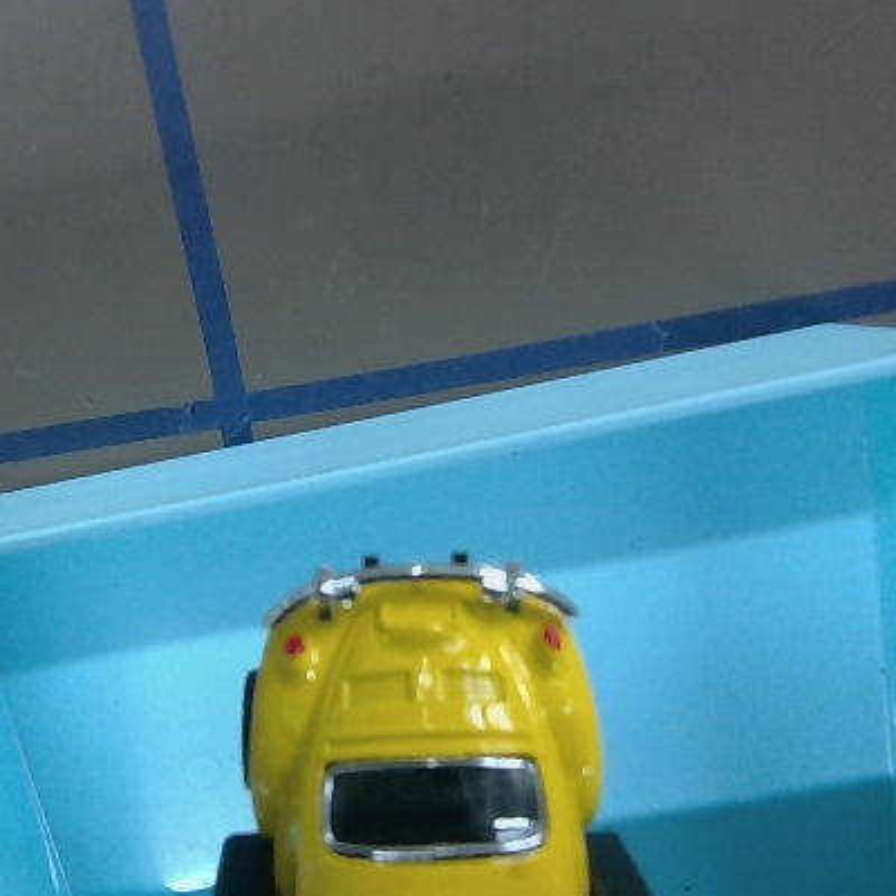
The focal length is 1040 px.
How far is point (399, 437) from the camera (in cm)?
27.0
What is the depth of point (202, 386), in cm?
33.5
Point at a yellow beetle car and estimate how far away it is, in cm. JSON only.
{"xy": [422, 729], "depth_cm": 12.5}
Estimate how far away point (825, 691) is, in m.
0.35
